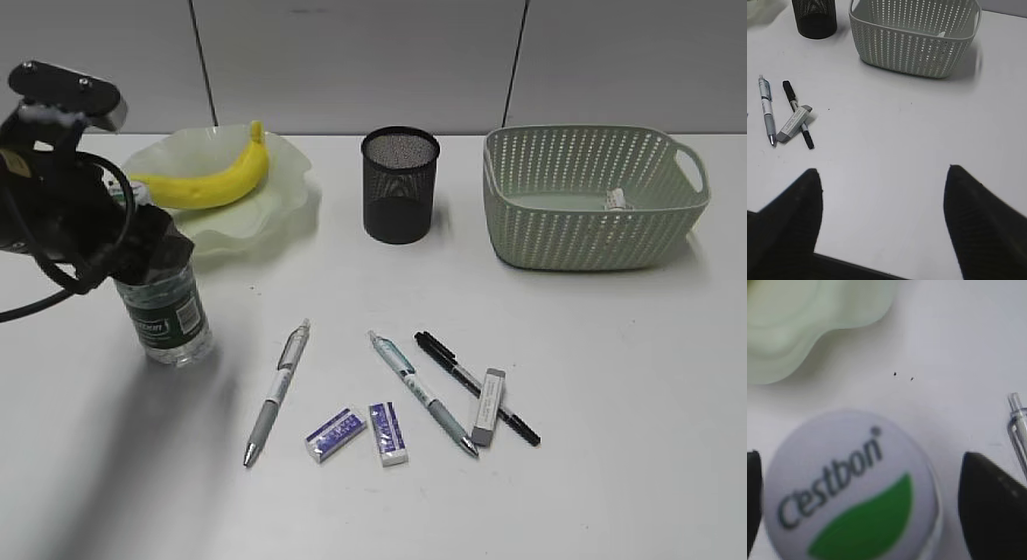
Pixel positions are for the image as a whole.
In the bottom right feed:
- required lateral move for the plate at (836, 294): left
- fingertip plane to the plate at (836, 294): 7 inches
